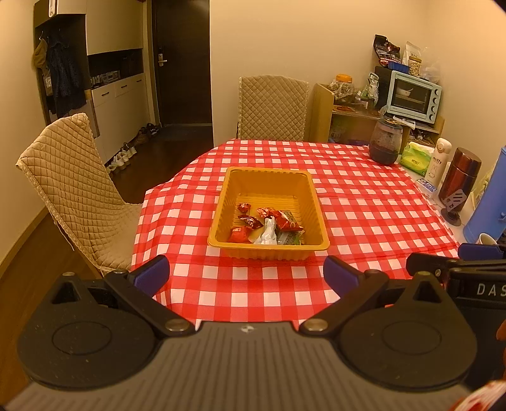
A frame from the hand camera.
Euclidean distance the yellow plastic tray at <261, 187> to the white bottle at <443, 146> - 666 millimeters
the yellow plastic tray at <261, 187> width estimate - 216 millimeters
